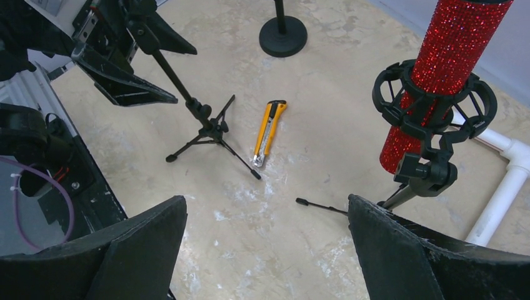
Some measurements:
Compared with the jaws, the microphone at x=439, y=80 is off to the right.
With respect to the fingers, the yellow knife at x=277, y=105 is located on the right.
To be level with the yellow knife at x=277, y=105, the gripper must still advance 35.8 centimetres.
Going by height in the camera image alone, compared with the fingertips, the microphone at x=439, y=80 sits higher.
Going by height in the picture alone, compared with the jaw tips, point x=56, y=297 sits lower.
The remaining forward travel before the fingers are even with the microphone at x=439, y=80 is 9.5 centimetres.
